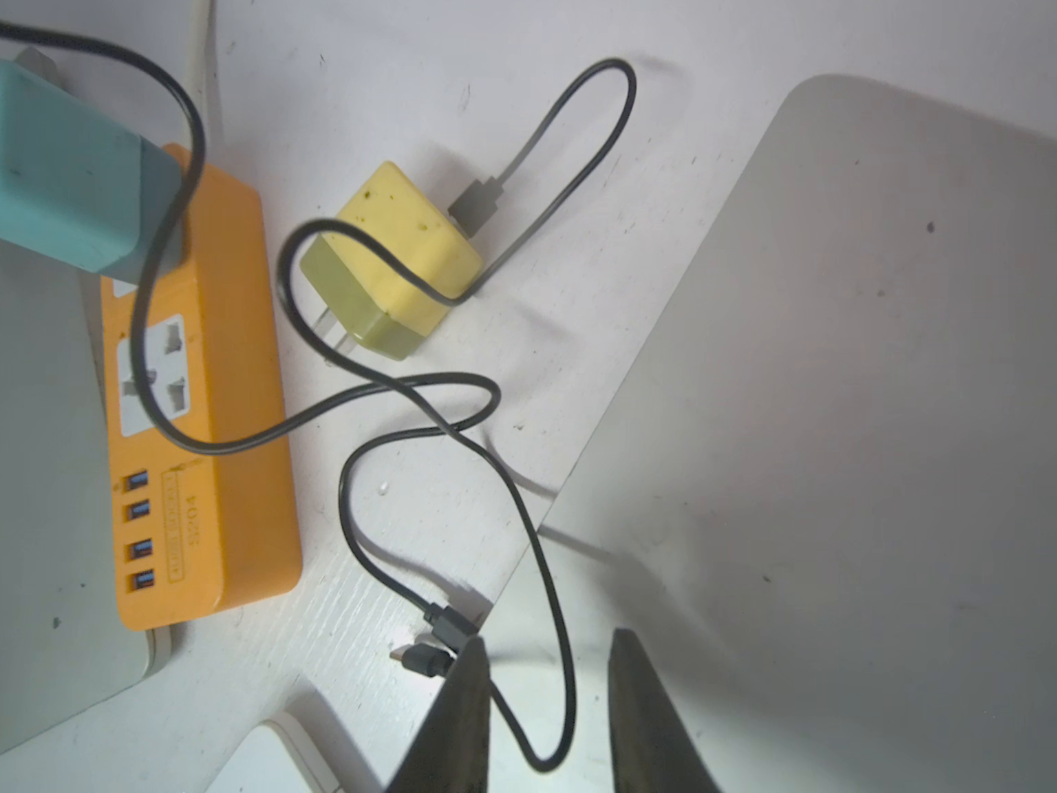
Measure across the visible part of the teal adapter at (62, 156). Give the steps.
Physical size: about 4.3 cm
Endpoints: (23, 246), (86, 104)
Size in the image = sqrt((86 - 23)^2 + (246 - 104)^2) = 155 px
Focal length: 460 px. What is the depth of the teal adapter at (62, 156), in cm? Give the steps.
Depth = focal length * physical size / size in the image = 460 * 4.3 / 155 = 12.8 cm
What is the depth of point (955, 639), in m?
0.101
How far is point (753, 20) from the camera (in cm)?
14.3
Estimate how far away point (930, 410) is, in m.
0.108
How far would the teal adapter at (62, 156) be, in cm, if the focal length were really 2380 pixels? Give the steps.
Depth = focal length * physical size / size in the image = 2380 * 4.3 / 155 = 66.0 cm
